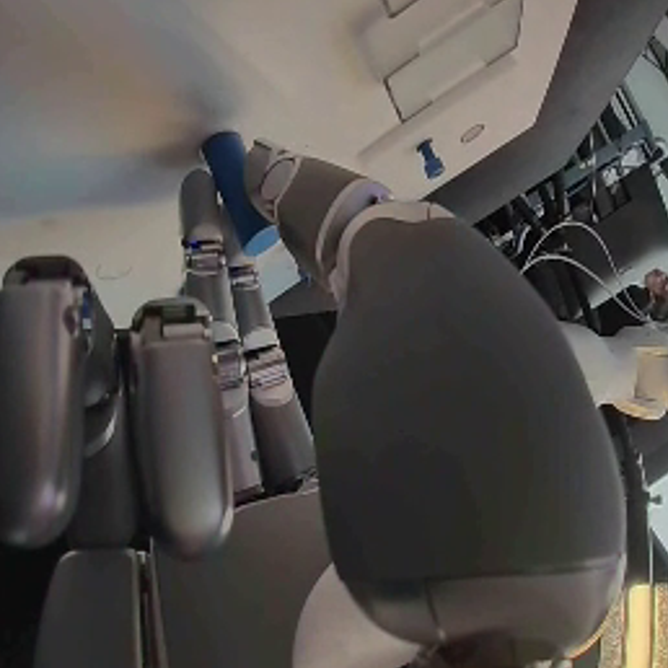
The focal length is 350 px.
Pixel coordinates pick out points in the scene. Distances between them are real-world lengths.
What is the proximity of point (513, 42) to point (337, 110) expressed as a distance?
3.49 inches

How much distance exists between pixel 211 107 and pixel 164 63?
0.028 m

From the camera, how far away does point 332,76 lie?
0.131 m

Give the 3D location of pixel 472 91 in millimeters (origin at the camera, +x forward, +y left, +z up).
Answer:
(177, -84, 115)

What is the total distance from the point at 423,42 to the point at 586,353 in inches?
15.82

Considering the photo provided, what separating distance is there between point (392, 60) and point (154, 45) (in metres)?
0.085

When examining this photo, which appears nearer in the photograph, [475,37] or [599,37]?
[475,37]

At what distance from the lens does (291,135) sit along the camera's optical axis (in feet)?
0.511

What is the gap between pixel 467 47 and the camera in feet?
0.393

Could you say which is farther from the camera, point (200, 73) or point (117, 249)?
point (117, 249)

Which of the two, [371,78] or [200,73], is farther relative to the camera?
[371,78]

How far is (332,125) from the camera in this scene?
163mm

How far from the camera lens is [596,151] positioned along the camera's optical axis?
3.554ft

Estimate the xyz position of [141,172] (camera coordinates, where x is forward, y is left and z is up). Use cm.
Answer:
(12.6, 8.2, 5.3)

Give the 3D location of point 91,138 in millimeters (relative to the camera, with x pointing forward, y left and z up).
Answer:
(96, 86, 53)

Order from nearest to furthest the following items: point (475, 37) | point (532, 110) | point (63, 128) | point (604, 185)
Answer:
point (63, 128), point (475, 37), point (532, 110), point (604, 185)

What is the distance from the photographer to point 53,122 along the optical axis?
0.266 ft

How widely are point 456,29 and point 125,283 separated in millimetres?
217

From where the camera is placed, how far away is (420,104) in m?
0.144

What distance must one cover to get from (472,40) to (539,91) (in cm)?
16.9

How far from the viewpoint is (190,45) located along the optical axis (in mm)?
88

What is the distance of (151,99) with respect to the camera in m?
0.098

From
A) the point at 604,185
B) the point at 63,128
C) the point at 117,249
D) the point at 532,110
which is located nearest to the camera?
the point at 63,128
